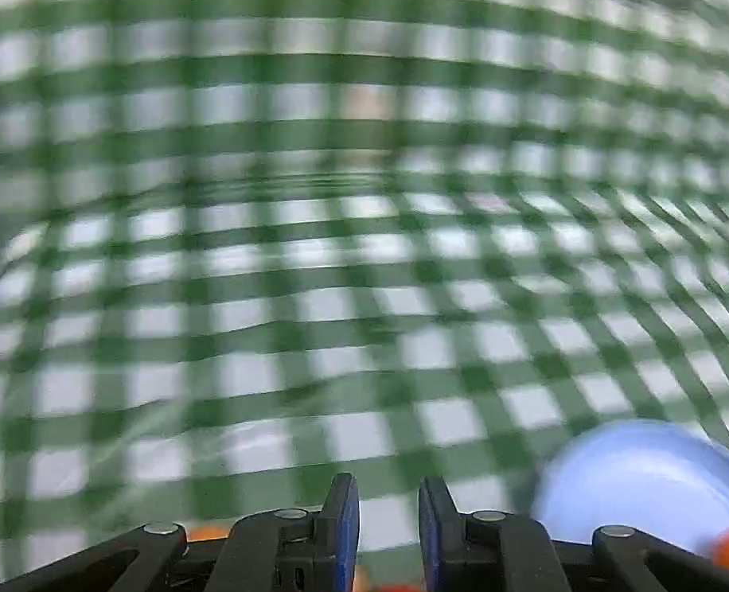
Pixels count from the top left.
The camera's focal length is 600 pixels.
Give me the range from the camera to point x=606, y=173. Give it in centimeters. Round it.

61

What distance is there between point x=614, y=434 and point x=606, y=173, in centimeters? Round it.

36

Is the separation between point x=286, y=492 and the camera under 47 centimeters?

yes

